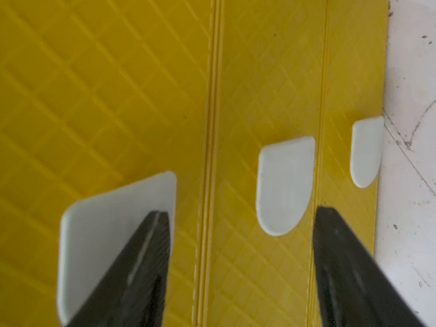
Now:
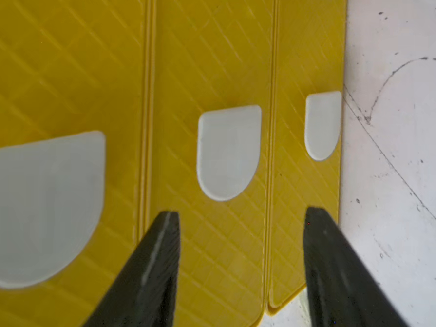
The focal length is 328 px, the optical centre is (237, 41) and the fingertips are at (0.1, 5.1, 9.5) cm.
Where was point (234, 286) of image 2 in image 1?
[282, 319]
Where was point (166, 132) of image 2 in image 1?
[227, 167]
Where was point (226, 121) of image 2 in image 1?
[283, 155]
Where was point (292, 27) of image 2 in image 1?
[340, 52]
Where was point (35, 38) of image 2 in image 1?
[113, 79]
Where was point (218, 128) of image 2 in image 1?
[276, 162]
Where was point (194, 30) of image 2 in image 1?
[254, 61]
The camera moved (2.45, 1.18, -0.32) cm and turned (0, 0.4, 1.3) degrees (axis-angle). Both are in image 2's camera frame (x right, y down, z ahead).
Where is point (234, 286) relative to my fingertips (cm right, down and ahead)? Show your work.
In image 1: (282, 319)
Lens distortion: small
With the camera's turn undone = (282, 319) rotated by (0, -0.4, -1.3) degrees = (286, 318)
Shift in x = 286 - 234 = 52 px
Pixels from centre = 286 - 237 = 49 px
Depth = (focal length × move right - pixels from centre × move ahead) / shift = (328 × 2.45 - 49 × (-0.32)) / 52 = (803.6 - (-15.68)) / 52 = 819.28 / 52 = 15.8 cm
Right of the camera ≈ -0.1 cm
Down from the camera ≈ 11.0 cm
From the fingertips = (right, down, depth) - fingertips = (-0.1, 11.0, 15.8) - (0.1, 5.1, 9.5) = (-0.2, 5.9, 6.3) cm
Between the fingers? no
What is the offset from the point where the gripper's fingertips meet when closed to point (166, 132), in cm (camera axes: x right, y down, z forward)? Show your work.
In image 1: (227, 167)
Lens distortion: small
With the camera's turn undone = (227, 167) rotated by (0, -0.4, -1.3) degrees = (228, 167)
Shift in x = 228 - 166 = 62 px
Pixels from centre = 228 - 237 = -9 px
Depth = (focal length × move right - pixels from centre × move ahead) / shift = (328 × 2.45 - (-9) × (-0.32)) / 62 = (803.6 - 2.88) / 62 = 800.72 / 62 = 12.9 cm
Right of the camera ≈ -2.8 cm
Down from the camera ≈ 3.4 cm
From the fingertips = (right, down, depth) - fingertips = (-2.8, 3.4, 12.9) - (0.1, 5.1, 9.5) = (-2.9, -1.7, 3.4) cm
Between the fingers? no
